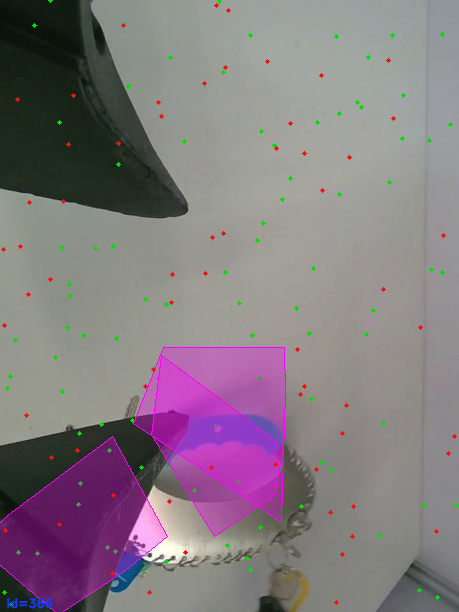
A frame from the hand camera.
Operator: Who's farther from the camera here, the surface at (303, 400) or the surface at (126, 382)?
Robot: surface at (303, 400)
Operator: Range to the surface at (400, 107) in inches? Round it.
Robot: 20
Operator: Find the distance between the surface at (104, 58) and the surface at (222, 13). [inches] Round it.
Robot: 12
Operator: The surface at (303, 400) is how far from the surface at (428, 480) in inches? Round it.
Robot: 16
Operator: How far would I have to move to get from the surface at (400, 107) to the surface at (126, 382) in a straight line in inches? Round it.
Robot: 18
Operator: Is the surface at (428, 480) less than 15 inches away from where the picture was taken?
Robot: No.
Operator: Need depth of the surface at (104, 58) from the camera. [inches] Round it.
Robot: 3
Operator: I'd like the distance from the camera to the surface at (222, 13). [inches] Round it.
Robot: 13
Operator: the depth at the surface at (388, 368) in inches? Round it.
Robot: 23
